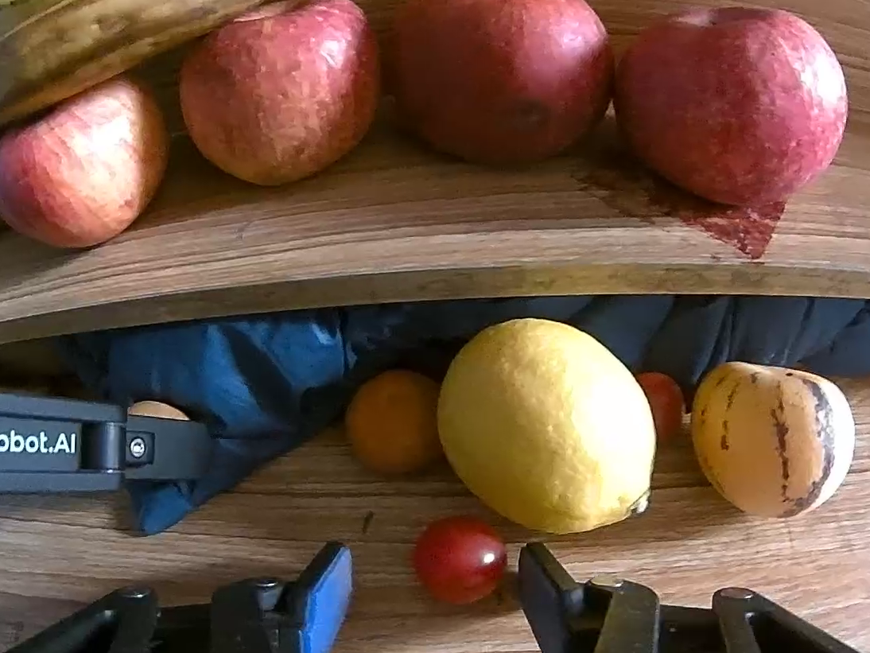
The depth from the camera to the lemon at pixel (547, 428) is 14 centimetres.
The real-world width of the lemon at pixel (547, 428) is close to 6 centimetres.
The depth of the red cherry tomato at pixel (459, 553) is 16 centimetres.
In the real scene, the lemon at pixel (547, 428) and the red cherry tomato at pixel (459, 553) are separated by 4 centimetres, point to point.
